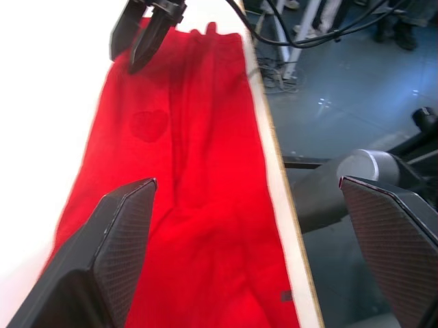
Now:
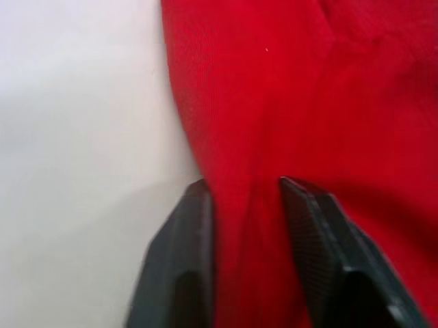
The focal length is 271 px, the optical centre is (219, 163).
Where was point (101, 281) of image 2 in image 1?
out of view
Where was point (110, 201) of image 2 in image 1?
out of view
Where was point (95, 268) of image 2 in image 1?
out of view
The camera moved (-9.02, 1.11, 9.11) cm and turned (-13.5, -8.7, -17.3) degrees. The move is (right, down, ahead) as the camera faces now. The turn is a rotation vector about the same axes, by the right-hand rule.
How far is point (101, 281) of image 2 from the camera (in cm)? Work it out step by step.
Match in image 1: out of view, so can't triangulate
Depth by eye ~ 8.6 cm
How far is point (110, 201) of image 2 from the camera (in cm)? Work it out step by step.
Match in image 1: out of view, so can't triangulate
Depth by eye ~ 9.6 cm
